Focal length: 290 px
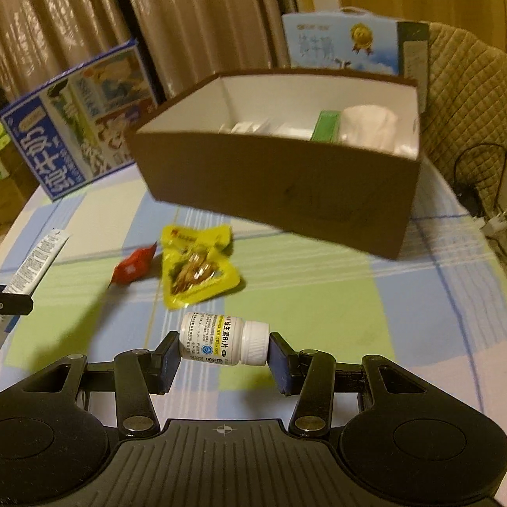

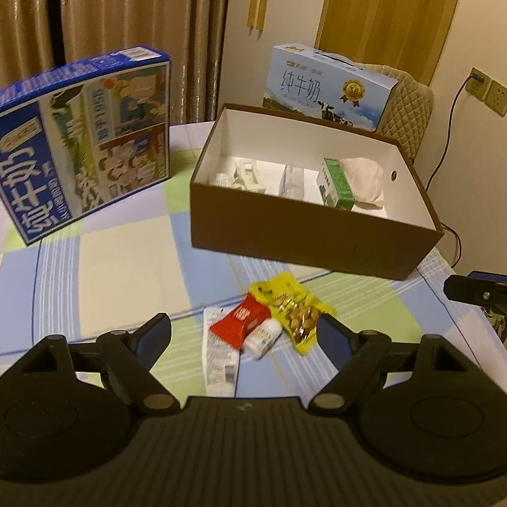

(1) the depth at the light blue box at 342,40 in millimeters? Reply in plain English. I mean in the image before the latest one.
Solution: The range from the camera to the light blue box at 342,40 is 367 millimeters.
